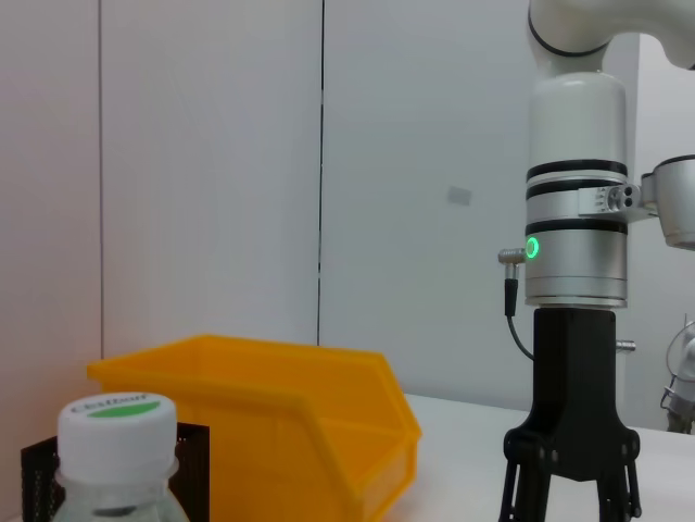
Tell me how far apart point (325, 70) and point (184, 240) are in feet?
1.226

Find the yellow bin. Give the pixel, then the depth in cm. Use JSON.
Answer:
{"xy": [283, 425], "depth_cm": 42.7}

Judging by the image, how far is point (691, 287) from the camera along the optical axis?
2.185 metres

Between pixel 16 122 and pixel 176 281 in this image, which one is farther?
pixel 176 281

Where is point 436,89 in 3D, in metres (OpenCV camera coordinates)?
(0.123, -0.224, 0.853)

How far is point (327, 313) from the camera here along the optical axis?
94.3cm

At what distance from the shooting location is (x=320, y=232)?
940 millimetres

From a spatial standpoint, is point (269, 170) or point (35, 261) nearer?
point (35, 261)

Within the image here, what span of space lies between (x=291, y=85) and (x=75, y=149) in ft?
1.222

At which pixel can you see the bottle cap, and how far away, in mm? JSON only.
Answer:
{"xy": [117, 418], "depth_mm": 179}

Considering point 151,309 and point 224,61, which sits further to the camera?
point 224,61

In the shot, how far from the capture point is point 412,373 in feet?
2.919

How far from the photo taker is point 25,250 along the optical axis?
50.4cm

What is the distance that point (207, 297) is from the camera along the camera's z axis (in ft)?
2.341

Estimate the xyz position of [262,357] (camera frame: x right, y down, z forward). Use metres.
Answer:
(-0.068, 0.082, 0.579)

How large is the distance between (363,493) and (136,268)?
0.312 m

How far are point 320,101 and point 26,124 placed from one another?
48.9 centimetres

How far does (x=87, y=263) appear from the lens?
0.560 meters

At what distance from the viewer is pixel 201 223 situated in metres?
0.698
